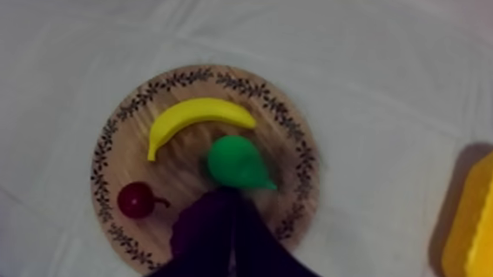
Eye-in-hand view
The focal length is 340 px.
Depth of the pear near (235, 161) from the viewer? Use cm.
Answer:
37.8 cm.
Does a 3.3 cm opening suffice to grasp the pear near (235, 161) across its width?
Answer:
No.
